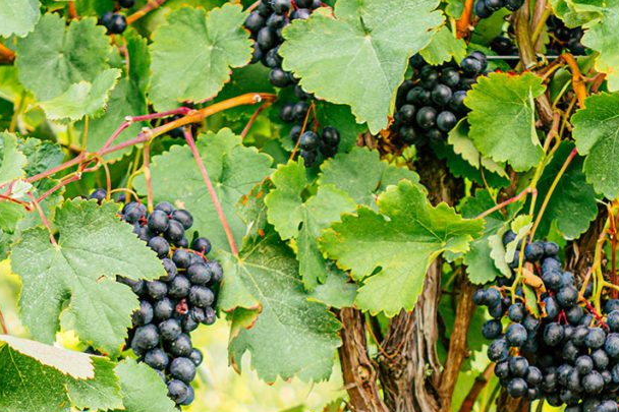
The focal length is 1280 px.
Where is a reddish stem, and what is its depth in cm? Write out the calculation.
Pixel: (210, 190)
Endpoints: (185, 126), (236, 255)
Apparent size = √((236 - 185)² + (255 - 126)²) = 139 px
Physical size ≈ 8.1 cm
Distance from the camera = focal length × physical size / apparent size = 1280 × 8.1 / 139 = 74.6 cm
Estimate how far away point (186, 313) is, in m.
0.71
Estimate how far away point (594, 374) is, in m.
0.72
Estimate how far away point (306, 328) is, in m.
0.75
